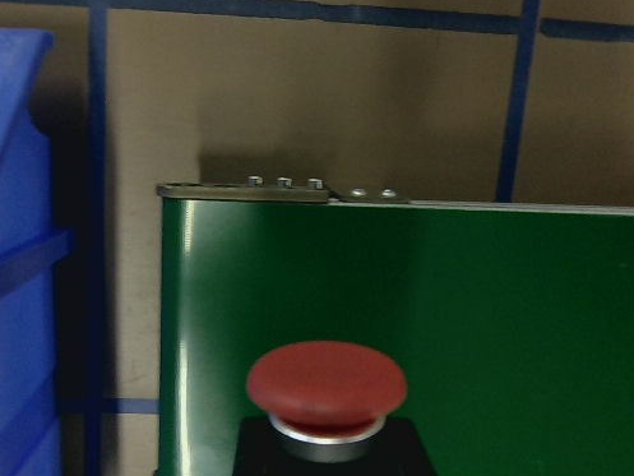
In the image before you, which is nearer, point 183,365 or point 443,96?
point 183,365

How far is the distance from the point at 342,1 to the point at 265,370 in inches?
9.42

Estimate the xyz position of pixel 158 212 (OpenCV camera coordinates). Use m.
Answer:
(-0.092, -0.015, 0.341)

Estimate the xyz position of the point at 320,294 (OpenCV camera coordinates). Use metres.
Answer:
(0.002, 0.027, 0.288)

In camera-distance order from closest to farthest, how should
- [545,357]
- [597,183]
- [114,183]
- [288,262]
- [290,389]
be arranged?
1. [290,389]
2. [288,262]
3. [545,357]
4. [114,183]
5. [597,183]

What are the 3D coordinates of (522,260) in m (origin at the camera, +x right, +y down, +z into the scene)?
(0.100, 0.011, 0.293)

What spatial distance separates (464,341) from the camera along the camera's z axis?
299 mm

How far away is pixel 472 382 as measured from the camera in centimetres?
30.3

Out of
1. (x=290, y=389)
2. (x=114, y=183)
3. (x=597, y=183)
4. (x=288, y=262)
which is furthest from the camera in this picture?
(x=597, y=183)

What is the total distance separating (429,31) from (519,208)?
11.6cm

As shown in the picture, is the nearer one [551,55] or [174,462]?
[174,462]

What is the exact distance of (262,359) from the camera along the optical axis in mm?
166

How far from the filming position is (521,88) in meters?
0.35

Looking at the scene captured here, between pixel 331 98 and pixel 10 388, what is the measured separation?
0.22m

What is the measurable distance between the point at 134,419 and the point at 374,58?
26.1 centimetres

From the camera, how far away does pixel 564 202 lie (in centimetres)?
36.1

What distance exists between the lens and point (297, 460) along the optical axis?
145 mm

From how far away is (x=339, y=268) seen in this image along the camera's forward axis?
0.29m

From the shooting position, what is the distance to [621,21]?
34.3 cm

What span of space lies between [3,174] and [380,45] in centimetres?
20.7

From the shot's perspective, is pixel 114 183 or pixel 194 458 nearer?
pixel 194 458

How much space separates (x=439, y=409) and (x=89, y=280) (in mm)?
211

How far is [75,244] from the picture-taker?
1.103 ft
